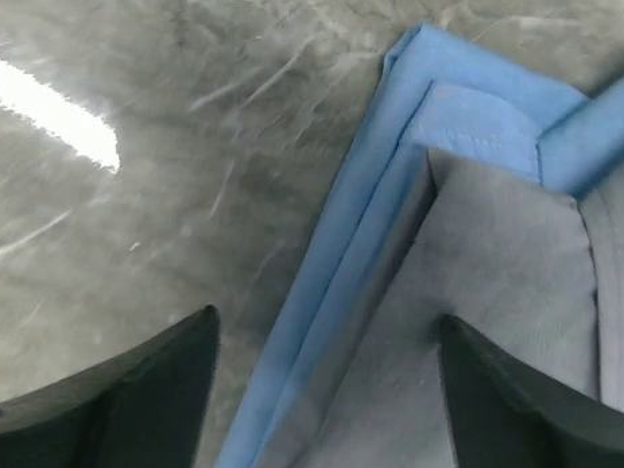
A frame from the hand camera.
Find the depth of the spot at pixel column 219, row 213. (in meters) 0.174
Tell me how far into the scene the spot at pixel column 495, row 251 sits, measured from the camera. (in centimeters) 14.7
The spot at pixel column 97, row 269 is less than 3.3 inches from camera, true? no
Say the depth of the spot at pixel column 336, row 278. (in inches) 6.6
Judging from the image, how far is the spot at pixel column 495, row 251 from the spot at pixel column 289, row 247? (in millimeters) 70
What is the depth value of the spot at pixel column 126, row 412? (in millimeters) 90
